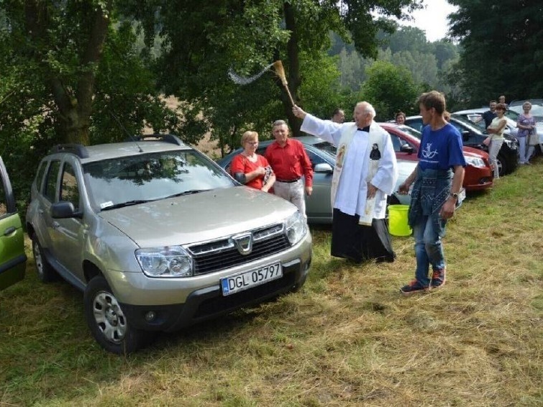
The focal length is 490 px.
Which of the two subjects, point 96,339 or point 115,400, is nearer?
point 115,400

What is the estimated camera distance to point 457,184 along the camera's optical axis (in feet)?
13.5

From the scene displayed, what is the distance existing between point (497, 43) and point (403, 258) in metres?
25.6

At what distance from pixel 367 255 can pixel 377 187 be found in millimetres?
1005

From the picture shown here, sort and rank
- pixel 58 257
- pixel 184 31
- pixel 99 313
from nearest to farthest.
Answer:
pixel 99 313 → pixel 58 257 → pixel 184 31

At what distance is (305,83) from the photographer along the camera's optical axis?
66.0ft

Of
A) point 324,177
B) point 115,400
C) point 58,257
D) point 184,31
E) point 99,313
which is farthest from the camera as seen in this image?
point 184,31

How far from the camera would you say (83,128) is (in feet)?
32.2

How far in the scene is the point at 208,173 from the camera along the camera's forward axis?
516 cm

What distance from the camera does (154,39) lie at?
625 inches

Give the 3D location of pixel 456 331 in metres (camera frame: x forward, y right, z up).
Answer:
(3.87, 1.48, -1.03)

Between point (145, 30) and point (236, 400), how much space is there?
14028 millimetres

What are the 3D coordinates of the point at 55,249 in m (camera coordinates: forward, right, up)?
(5.22, -2.30, -0.48)

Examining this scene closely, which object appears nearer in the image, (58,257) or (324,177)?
(58,257)

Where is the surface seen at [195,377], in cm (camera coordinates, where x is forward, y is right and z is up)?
(359, -56, -128)

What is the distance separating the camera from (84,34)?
9808 millimetres

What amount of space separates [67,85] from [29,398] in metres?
7.78

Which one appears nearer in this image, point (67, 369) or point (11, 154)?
point (67, 369)

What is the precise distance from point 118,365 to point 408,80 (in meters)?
23.9

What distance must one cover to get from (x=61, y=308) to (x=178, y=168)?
6.47 feet

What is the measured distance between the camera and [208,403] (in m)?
3.26

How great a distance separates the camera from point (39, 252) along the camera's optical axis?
235 inches

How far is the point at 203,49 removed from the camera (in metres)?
15.0
